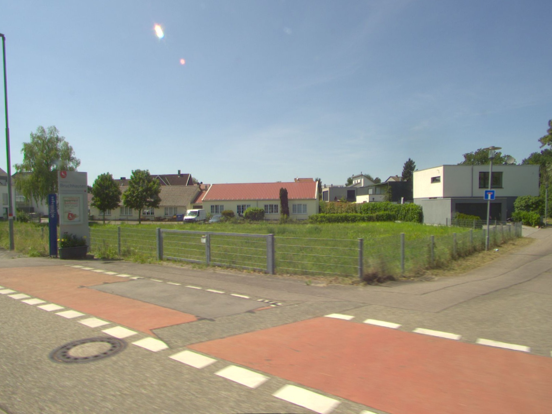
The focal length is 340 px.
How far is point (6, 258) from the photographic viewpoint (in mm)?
11660

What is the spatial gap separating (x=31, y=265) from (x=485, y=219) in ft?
127

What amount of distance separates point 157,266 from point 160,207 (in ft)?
182

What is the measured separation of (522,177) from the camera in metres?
42.3

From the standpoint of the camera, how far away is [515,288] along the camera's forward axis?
341 inches

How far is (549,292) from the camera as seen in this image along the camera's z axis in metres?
8.27

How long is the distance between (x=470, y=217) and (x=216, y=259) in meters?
29.7

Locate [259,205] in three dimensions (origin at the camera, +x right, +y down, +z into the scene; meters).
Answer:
(-2.96, -0.23, 60.13)

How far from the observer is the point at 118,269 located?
10135 mm

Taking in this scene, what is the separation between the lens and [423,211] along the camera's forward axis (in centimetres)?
4098

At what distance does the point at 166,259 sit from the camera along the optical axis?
469 inches

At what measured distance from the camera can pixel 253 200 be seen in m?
60.1

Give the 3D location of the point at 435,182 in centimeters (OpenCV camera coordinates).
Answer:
(2010, -295, 4324)

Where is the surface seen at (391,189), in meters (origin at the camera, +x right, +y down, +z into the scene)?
(22.71, -3.35, 67.30)

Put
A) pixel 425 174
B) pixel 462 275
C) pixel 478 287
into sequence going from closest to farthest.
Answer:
pixel 478 287
pixel 462 275
pixel 425 174

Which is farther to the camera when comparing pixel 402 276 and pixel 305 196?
pixel 305 196

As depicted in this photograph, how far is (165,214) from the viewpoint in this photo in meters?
63.2

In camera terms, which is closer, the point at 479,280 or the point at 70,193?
the point at 479,280

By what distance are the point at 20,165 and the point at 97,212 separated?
759 inches

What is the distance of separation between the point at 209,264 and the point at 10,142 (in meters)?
9.83

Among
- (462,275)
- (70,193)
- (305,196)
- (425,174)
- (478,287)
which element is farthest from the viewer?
(305,196)

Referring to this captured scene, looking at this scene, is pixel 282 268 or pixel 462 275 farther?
pixel 462 275

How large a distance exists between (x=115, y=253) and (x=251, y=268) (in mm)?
6906
